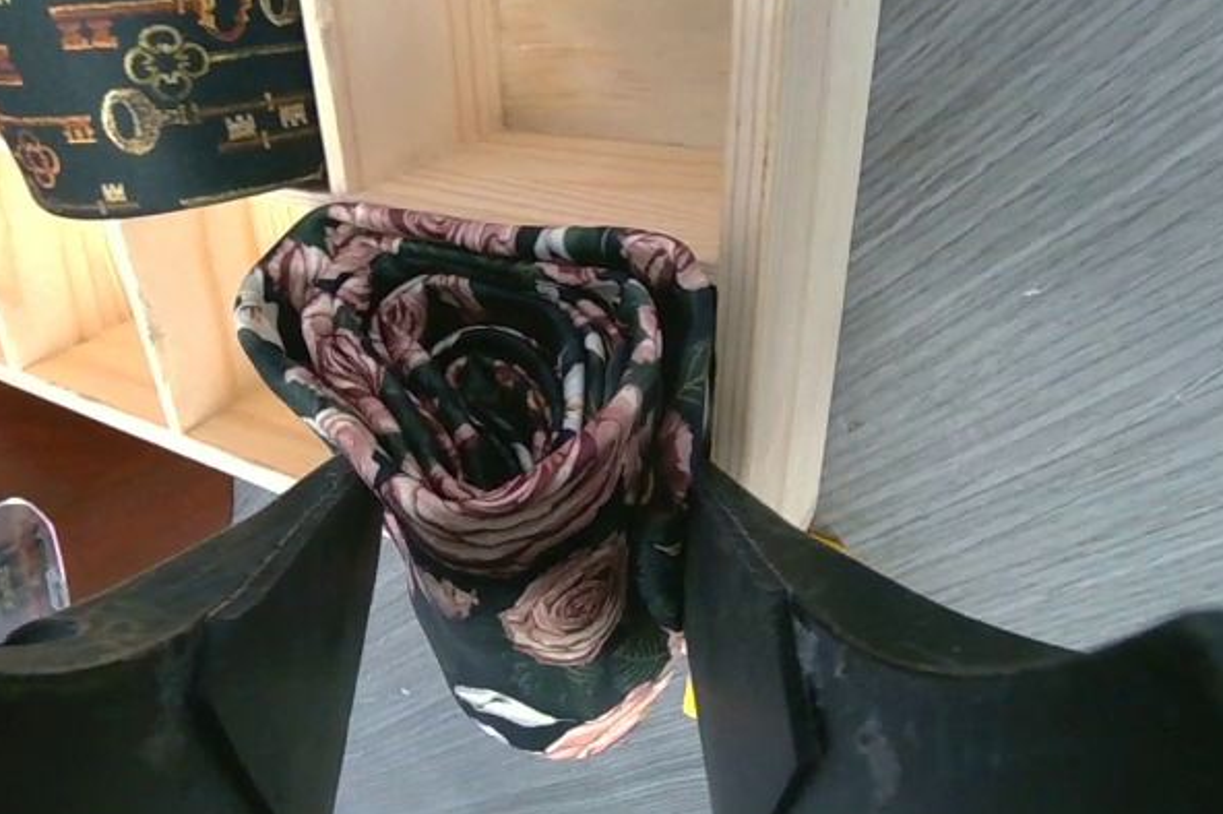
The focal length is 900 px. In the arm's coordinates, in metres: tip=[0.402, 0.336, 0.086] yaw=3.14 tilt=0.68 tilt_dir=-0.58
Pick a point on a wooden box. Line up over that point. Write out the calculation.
Wooden box: at (591, 42)
Going straight down, the gripper lands at: (521, 477)
Error right in the picture ≈ -0.027 m, ignoring height (the point only appears right of the landing spot because of the viewpoint)
Error up in the picture ≈ 0.058 m
Picture right, in the arm's axes = (cos(yaw), sin(yaw)) = (cos(3.14), sin(3.14)) = (-1.000, 0.002)
Picture up, in the arm's axes = (-sin(yaw), cos(yaw)) = (-0.002, -1.000)
Move = error right × picture right + error up × picture up = -0.027 × (-1.000, 0.002) + 0.058 × (-0.002, -1.000) = (0.027, -0.058) m
Goal = tip + move = (0.402, 0.336) + (0.027, -0.058) = (0.429, 0.278) m
Distance to move = √(0.027² + (-0.058)²) = 0.064 m
Lined up before moving (within 0.02 m)? 0.064 ≥ 0.02, so no
